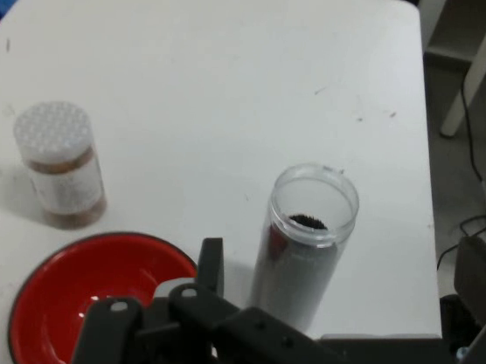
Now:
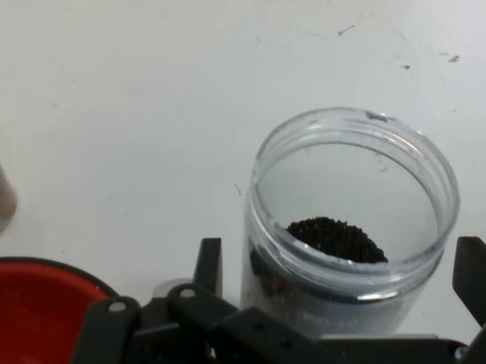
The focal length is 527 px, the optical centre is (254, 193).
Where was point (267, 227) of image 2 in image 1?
[278, 214]
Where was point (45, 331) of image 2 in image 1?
[138, 276]
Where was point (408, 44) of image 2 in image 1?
[362, 103]
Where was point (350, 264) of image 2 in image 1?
[313, 230]
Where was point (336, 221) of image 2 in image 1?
[308, 216]
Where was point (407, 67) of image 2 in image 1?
[360, 119]
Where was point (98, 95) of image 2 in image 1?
[151, 131]
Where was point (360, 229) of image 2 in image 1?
[320, 220]
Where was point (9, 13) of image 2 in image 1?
[83, 68]
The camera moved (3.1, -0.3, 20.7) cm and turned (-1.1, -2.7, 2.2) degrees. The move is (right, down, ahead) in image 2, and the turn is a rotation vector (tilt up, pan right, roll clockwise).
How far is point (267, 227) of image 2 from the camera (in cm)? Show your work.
Match in image 1: (278, 214)
Lens distortion: small
With the camera's turn undone = (278, 214) rotated by (1.1, 2.7, -2.2) degrees = (304, 203)
Shift in x = 304 − 267 = 37 px
Pixels from centre = 304 − 254 = 50 px
Depth = (focal length × move right − pixels from centre × move ahead) ÷ shift = (527 × 3.1 − 50 × 20.7) ÷ 37 = (1633.7 − 1035) ÷ 37 = 598.7 ÷ 37 = 16.2 cm
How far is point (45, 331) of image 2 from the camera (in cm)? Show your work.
Match in image 1: (138, 276)
Lens distortion: small
With the camera's turn undone = (138, 276) rotated by (1.1, 2.7, -2.2) degrees = (167, 269)
Shift in x = 167 − 45 = 122 px
Pixels from centre = 167 − 254 = -87 px
Depth = (focal length × move right − pixels from centre × move ahead) ÷ shift = (527 × 3.1 − (-87) × 20.7) ÷ 122 = (1633.7 − (-1800.9)) ÷ 122 = 3434.6 ÷ 122 = 28.2 cm
